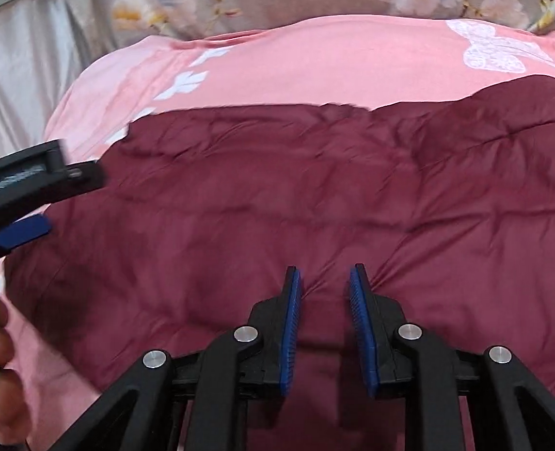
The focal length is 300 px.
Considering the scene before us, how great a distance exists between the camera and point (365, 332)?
0.079 meters

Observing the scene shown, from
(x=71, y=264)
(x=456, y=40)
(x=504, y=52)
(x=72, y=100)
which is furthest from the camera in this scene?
(x=72, y=100)

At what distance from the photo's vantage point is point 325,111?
233 millimetres

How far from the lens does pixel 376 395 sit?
0.211ft

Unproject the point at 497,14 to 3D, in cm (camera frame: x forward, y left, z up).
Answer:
(41.3, -48.4, 47.8)

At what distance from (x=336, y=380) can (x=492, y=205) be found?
10.1 cm

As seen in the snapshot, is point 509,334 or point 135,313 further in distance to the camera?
point 135,313

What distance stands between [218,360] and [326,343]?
0.167 feet

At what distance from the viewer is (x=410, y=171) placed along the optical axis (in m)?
0.156

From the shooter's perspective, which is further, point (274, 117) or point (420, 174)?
point (274, 117)

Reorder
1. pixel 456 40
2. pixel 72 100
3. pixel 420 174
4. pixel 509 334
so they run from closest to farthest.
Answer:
pixel 509 334
pixel 420 174
pixel 456 40
pixel 72 100

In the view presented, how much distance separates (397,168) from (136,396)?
0.165 metres

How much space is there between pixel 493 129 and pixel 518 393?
0.467 ft

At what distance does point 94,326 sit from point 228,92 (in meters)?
0.410

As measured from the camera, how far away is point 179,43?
668 millimetres

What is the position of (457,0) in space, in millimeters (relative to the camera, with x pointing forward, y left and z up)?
(430, -379, 496)

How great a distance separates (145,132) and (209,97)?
0.224 meters

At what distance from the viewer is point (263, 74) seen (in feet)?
1.503

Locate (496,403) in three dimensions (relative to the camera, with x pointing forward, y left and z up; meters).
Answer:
(0.045, -0.046, -0.042)

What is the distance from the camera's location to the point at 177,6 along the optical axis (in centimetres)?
58.8

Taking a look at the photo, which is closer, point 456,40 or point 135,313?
point 135,313

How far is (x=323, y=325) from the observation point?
112mm

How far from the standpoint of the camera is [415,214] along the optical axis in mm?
128
